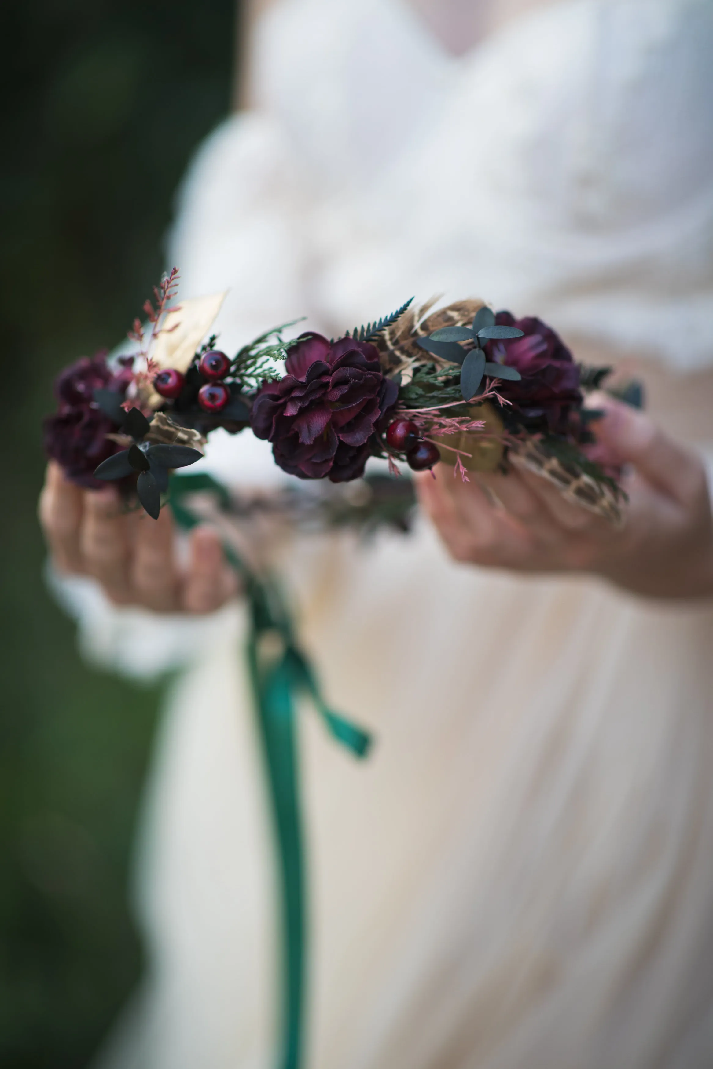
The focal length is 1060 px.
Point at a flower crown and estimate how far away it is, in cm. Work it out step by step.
Pixel: (336, 401)
Edges: (58, 397), (597, 414)
Size in pixels = √((597 - 58)² + (414 - 397)²) = 539 px
True size ≈ 20.4 cm
Distance from the camera = focal length × true size / size in pixels = 1060 × 20.4 / 539 = 40.1 cm
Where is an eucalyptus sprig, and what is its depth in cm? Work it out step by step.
Pixel: (472, 350)
Edges: (419, 338), (519, 372)
Size in pixels = √((519 - 419)² + (372 - 338)²) = 106 px
True size ≈ 3.8 cm
Distance from the camera = focal length × true size / size in pixels = 1060 × 3.8 / 106 = 38.0 cm
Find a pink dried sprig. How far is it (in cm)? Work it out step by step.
Pixel: (155, 312)
Edges: (138, 354), (175, 267)
Size in pixels = √((175 - 138)² + (354 - 267)²) = 95 px
True size ≈ 3.5 cm
Distance from the camera = focal length × true size / size in pixels = 1060 × 3.5 / 95 = 39.1 cm
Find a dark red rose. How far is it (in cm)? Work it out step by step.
Pixel: (324, 408)
Edges: (291, 474), (358, 341)
Size in pixels = √((358 - 291)² + (474 - 341)²) = 149 px
True size ≈ 5.2 cm
Distance from the camera = focal length × true size / size in pixels = 1060 × 5.2 / 149 = 37.0 cm
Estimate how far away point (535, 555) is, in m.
0.53
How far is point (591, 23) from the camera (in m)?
0.61
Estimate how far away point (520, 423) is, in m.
0.42
